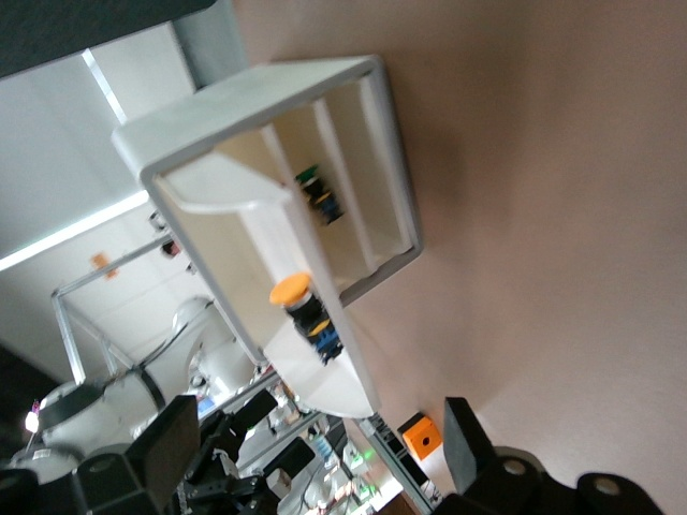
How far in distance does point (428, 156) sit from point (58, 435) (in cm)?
67.6

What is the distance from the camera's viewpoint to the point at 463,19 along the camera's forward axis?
1.164ft

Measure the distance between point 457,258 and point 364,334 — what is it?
0.615 meters

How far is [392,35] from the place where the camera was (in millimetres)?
439

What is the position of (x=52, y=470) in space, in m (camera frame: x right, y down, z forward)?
(-0.423, 0.299, 0.592)

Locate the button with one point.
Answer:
(303, 312)

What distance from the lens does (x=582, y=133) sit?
31.7cm

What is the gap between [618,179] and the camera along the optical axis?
0.312 meters

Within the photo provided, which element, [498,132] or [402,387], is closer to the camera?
[498,132]

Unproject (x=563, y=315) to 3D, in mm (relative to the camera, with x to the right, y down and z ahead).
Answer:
(229, 57, 439)

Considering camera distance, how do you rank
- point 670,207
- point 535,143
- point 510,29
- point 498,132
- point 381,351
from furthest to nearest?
point 381,351 > point 498,132 > point 535,143 > point 510,29 > point 670,207

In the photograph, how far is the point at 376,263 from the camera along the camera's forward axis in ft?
1.938

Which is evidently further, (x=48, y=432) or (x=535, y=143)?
(x=48, y=432)

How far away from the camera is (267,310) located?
534 millimetres

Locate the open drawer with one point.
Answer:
(323,381)

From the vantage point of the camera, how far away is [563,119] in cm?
32.4

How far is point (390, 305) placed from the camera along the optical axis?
2.811 feet

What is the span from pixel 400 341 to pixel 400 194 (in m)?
0.446

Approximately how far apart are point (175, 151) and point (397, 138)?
26.4 cm
